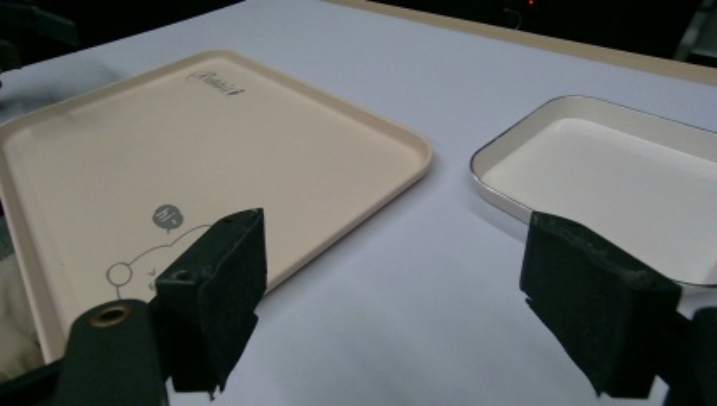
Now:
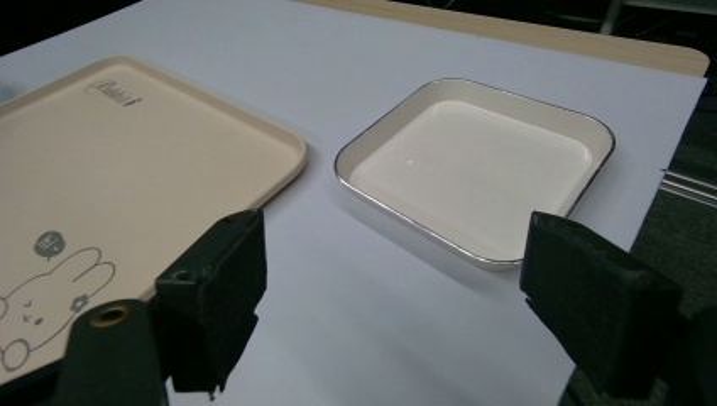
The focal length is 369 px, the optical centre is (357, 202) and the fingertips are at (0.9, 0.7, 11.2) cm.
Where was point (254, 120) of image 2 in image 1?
[370, 120]
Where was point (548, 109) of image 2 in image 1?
[688, 130]
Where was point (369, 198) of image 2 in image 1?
[508, 200]
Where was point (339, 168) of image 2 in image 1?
[474, 167]
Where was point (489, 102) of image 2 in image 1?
[621, 122]
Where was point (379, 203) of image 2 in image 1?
[519, 205]
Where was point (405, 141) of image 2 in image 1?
[532, 152]
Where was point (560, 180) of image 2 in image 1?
out of view
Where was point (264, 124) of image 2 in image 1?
[382, 124]
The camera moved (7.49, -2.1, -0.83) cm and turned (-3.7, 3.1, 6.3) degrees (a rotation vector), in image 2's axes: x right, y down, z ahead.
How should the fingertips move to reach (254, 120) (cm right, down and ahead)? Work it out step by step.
In image 1: (370, 120)
Lens distortion: small
With the camera's turn undone = (370, 120) rotated by (3.7, -3.1, -6.3) degrees = (340, 95)
Parallax in x = 340 - 254 = 86 px
Pixels from centre = 340 - 357 = -17 px
Depth = (focal length × move right - pixels from centre × move ahead) / parallax = (369 × 7.49 - (-17) × (-0.83)) / 86 = (2763.81 - 14.11) / 86 = 2749.7 / 86 = 32.0 cm
Right of the camera = (x - centre x) × depth / focal length = (254 - 357) × 32.0 / 369 = -8.9 cm
Down from the camera = (y - centre y) × depth / focal length = (120 - 202) × 32.0 / 369 = -7.1 cm
Offset = (right, down, depth) - fingertips = (-8.9, -7.1, 32.0) - (0.9, 0.7, 11.2) = (-9.8, -7.8, 20.8) cm
Between the fingers? no
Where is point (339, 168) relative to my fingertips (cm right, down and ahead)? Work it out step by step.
In image 1: (474, 167)
Lens distortion: small
With the camera's turn undone = (474, 167) rotated by (3.7, -3.1, -6.3) degrees = (448, 132)
Parallax in x = 448 - 339 = 109 px
Pixels from centre = 448 - 357 = 91 px
Depth = (focal length × move right - pixels from centre × move ahead) / parallax = (369 × 7.49 - 91 × (-0.83)) / 109 = (2763.81 - (-75.53)) / 109 = 2839.34 / 109 = 26.0 cm
Right of the camera = (x - centre x) × depth / focal length = (339 - 357) × 26.0 / 369 = -1.3 cm
Down from the camera = (y - centre y) × depth / focal length = (168 - 202) × 26.0 / 369 = -2.4 cm
Offset = (right, down, depth) - fingertips = (-1.3, -2.4, 26.0) - (0.9, 0.7, 11.2) = (-2.2, -3.1, 14.8) cm
Between the fingers? no
